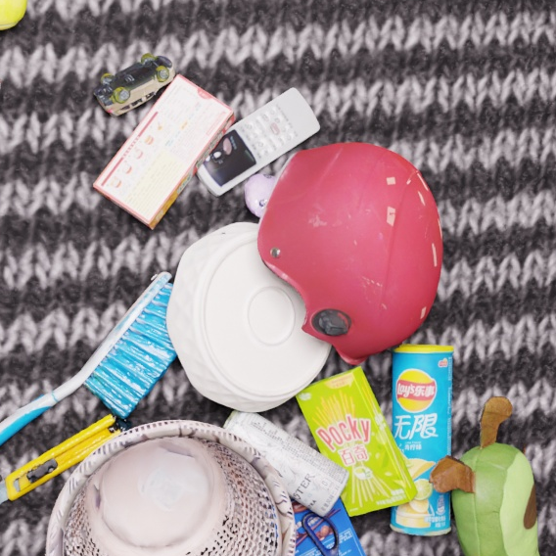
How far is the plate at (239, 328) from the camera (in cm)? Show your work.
Edge pixels: (191, 244), (285, 402)
True size parallel to the image plane ≈ 19.7 cm
Size in the image = sqrt((285 - 191)^2 + (402 - 244)^2) = 184 px
Focal length ≈ 900 px
Depth = focal length * true size / size in the image = 900 * 19.7 / 184 = 96.4 cm
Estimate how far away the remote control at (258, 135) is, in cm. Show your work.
Edge pixels: (198, 177), (309, 105)
True size parallel to the image plane ≈ 14.9 cm
Size in the image = sqrt((309 - 198)^2 + (177 - 105)^2) = 132 px
Depth = focal length * true size / size in the image = 900 * 14.9 / 132 = 101.6 cm
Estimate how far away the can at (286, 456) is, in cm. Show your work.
Edge pixels: (224, 423), (338, 497)
True size parallel to the image plane ≈ 15.0 cm
Size in the image = sqrt((338 - 224)^2 + (497 - 423)^2) = 136 px
Depth = focal length * true size / size in the image = 900 * 15.0 / 136 = 99.3 cm
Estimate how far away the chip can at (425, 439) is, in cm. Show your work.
Edge pixels: (423, 344), (419, 535)
True size parallel to the image plane ≈ 21.8 cm
Size in the image = sqrt((423 - 419)^2 + (535 - 344)^2) = 191 px
Depth = focal length * true size / size in the image = 900 * 21.8 / 191 = 102.7 cm
